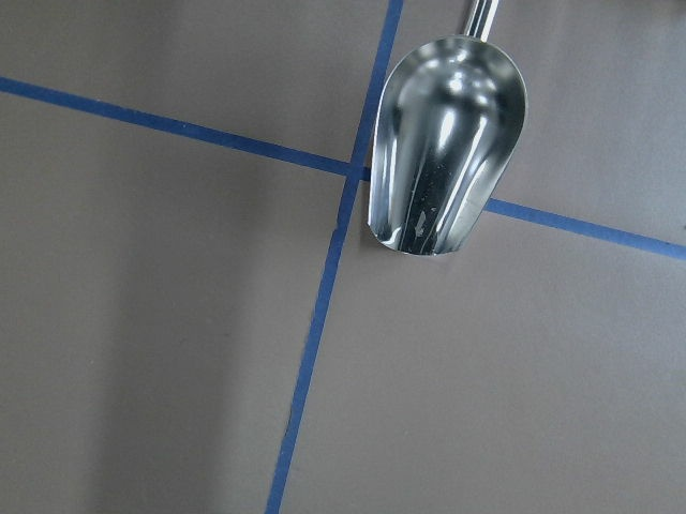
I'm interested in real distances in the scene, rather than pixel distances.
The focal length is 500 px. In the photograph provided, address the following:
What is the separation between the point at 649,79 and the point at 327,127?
24.3 centimetres

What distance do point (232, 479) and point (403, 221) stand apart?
226mm

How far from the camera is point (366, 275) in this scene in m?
0.36

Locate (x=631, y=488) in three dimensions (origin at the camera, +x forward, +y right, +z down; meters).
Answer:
(0.381, 0.222, 0.181)

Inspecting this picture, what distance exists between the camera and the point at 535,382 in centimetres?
37.4

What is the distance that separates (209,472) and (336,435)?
3.79 inches

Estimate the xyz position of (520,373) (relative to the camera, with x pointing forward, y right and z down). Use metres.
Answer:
(0.373, 0.132, 0.089)

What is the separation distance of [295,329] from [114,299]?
131 mm

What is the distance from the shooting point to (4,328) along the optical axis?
0.35 m

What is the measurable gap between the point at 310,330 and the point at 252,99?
6.77 inches

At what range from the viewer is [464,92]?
325 millimetres

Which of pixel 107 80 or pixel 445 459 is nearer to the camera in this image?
pixel 107 80

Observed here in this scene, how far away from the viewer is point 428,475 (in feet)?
1.22

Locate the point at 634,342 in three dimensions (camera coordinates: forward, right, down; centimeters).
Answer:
(37.7, 22.1, 6.6)

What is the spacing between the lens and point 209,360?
36.0cm

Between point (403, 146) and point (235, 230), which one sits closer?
point (403, 146)

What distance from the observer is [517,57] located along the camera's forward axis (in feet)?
1.19

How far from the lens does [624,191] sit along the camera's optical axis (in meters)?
0.37

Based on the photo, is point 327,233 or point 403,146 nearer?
point 403,146

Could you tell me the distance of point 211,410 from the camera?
0.36m

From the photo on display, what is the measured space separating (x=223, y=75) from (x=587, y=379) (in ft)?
1.15
